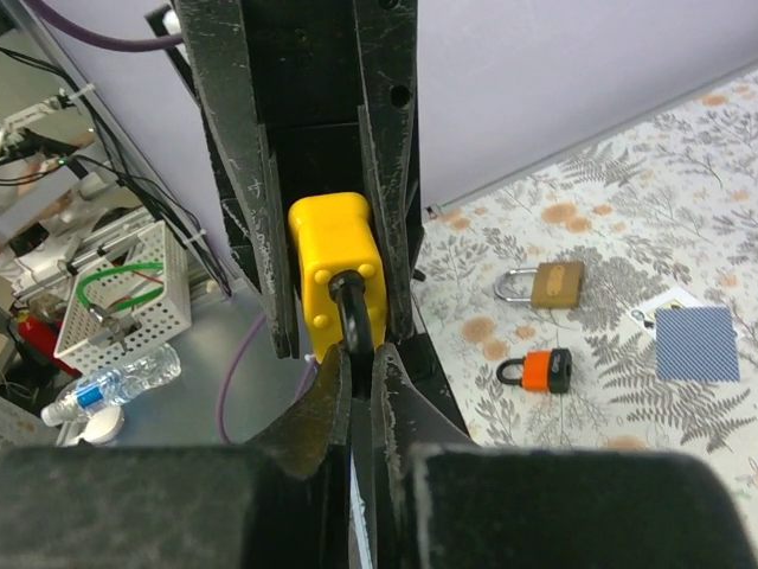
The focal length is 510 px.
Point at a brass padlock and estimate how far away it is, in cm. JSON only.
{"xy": [558, 281], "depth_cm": 57.7}
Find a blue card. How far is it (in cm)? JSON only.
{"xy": [698, 350], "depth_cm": 47.0}
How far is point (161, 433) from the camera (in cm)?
69.3
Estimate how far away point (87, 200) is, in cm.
141.1
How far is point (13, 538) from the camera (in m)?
0.03
